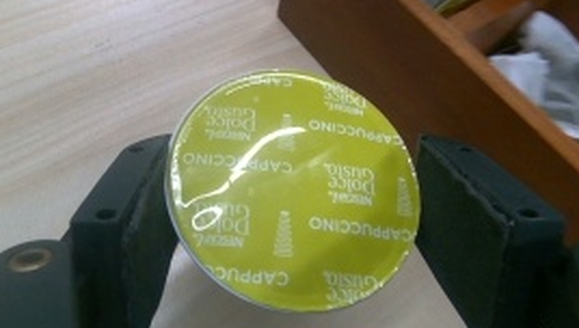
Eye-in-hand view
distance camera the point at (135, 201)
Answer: 7 cm
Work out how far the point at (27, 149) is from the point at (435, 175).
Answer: 13 cm
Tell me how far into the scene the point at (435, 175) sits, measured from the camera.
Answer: 9 cm
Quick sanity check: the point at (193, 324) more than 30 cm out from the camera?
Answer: No
